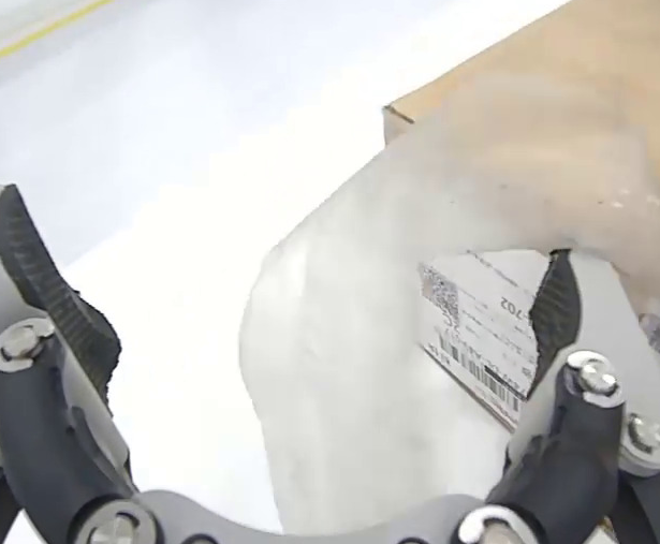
Seen from the camera, point column 101, row 175 lies at a depth of 1.51 meters.
Going straight from point column 104, row 135 to point column 502, row 68 covers 1.70 meters.
From the lens, point column 262, row 489 is about 0.28 meters away.
The real-world distance between point column 471, row 31 and point column 263, row 58 is approximately 1.43 meters.
The estimated depth of point column 471, row 31 from the camera is 0.53 meters.
A string stretched from point column 101, row 175 to point column 262, row 489 would measure 1.46 meters.
From where the picture was taken, point column 263, row 58 is about 1.80 meters away.
The camera's distance to point column 243, row 64 comes out to 1.79 meters.
